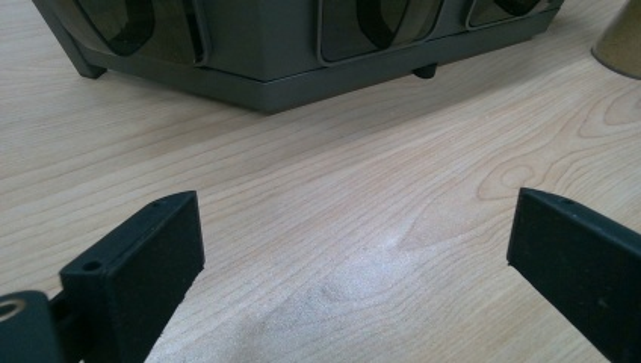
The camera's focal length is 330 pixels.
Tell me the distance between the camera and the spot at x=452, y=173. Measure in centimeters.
Approximately 20.4 centimetres
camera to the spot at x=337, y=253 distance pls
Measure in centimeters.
Approximately 16.6 centimetres
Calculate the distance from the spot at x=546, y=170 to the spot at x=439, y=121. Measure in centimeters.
Approximately 7.4 centimetres
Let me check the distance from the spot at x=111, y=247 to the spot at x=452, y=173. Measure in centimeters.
Approximately 18.7 centimetres
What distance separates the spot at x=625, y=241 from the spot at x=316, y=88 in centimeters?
Approximately 18.1 centimetres
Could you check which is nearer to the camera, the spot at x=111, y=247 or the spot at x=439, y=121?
The spot at x=111, y=247
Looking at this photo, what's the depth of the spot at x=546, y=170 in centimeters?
Approximately 21.0 centimetres
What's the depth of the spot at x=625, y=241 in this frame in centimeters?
Approximately 6.5 centimetres
